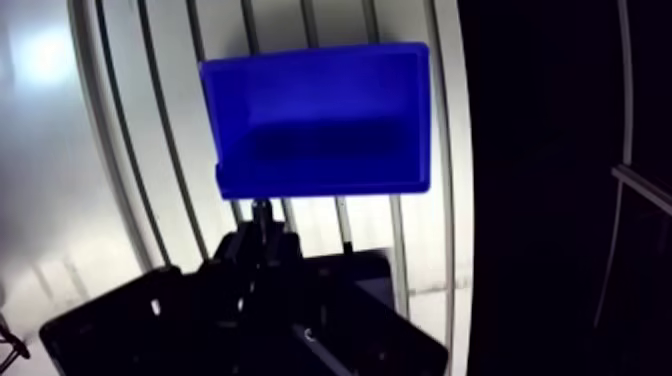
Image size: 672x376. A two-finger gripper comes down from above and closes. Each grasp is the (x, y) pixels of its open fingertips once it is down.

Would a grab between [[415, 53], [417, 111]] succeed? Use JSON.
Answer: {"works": false, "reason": "too_narrow"}

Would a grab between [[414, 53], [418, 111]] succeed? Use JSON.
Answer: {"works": false, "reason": "too_narrow"}

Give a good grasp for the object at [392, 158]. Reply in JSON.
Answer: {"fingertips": [[295, 204], [336, 145]]}

